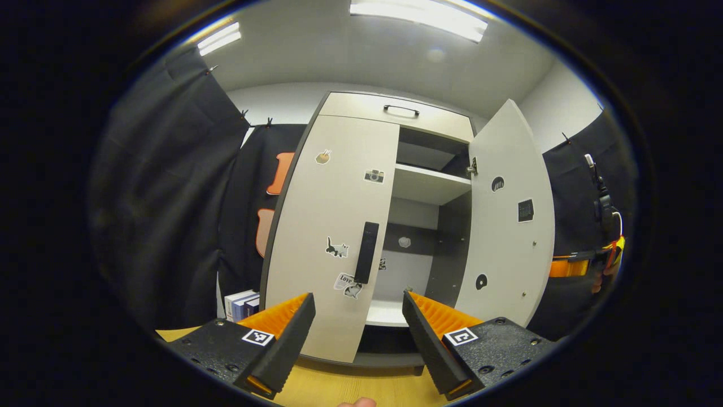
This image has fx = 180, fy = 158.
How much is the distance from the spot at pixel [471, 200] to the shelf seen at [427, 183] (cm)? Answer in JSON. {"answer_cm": 14.5}
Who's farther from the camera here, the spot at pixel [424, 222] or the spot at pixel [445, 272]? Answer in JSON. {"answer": "spot at pixel [424, 222]"}
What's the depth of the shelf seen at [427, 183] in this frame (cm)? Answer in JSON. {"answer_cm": 50.8}
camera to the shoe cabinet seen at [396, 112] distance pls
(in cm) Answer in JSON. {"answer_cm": 49.7}
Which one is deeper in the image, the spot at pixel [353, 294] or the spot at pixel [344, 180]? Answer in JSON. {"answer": "spot at pixel [344, 180]"}
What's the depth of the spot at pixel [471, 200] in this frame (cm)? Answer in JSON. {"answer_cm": 43.0}
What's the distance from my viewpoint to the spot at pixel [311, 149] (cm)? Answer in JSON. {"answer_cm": 45.4}
